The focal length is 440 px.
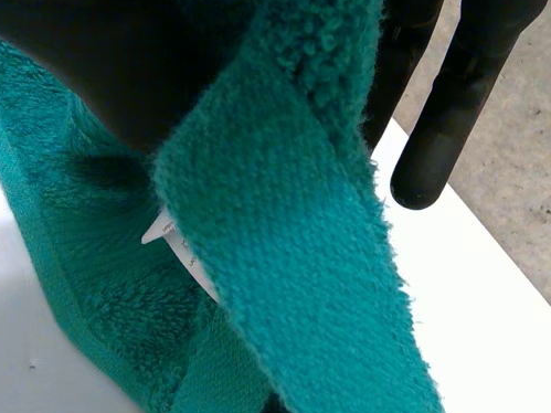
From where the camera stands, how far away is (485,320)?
36.5 cm

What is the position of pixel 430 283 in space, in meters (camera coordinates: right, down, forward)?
(0.120, 0.060, 0.337)

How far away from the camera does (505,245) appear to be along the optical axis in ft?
1.999

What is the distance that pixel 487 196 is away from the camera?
619mm

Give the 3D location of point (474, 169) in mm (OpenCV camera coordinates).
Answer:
(290, -54, 627)

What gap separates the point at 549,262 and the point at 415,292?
1.264 feet

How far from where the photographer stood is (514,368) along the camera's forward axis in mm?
341

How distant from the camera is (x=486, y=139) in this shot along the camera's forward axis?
615mm

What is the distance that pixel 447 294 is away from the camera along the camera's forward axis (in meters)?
0.347

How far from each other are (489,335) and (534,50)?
0.423m

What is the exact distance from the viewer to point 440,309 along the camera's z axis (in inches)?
12.51

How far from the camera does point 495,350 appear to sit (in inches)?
13.30

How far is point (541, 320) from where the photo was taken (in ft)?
1.632

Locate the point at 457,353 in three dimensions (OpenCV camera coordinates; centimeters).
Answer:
(12.2, 9.9, 29.1)
